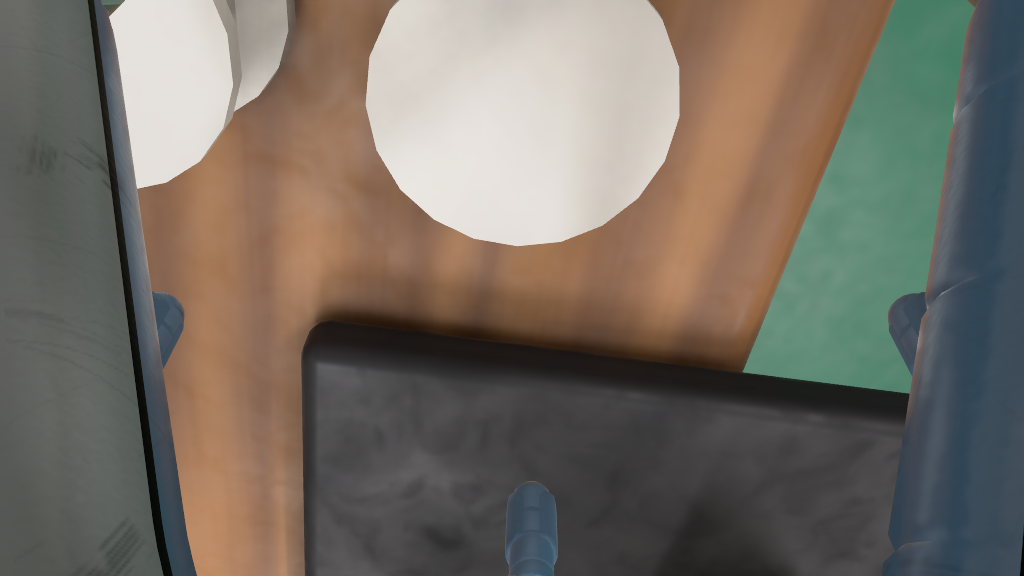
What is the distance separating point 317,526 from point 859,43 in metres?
0.324

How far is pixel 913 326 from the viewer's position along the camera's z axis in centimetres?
17.5

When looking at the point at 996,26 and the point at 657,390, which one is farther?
the point at 657,390

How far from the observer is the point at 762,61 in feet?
0.894

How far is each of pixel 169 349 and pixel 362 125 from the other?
0.136m

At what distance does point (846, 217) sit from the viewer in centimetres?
116.8

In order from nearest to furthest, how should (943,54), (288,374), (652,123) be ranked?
(652,123) → (288,374) → (943,54)

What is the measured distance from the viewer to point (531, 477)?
35.3cm

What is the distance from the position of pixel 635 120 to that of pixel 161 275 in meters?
0.226

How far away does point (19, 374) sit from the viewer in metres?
0.043

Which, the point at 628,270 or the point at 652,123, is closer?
the point at 652,123

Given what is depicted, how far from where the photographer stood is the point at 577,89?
0.210 metres

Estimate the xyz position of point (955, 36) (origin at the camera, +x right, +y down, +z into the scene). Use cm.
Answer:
(60.1, -34.1, 101.3)

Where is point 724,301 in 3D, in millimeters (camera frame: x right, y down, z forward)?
(94, 6, 331)

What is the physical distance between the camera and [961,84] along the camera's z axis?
0.202 feet

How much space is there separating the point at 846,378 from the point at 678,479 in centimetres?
112.9

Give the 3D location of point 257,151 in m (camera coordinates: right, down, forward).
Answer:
(-0.101, -0.054, 0.296)

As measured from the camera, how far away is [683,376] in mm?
336

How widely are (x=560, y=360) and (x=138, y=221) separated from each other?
282mm

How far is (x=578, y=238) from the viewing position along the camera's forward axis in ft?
1.034

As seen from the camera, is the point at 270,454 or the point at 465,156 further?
the point at 270,454

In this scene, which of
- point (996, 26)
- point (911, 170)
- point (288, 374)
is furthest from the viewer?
point (911, 170)

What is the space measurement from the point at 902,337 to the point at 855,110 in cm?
101.7
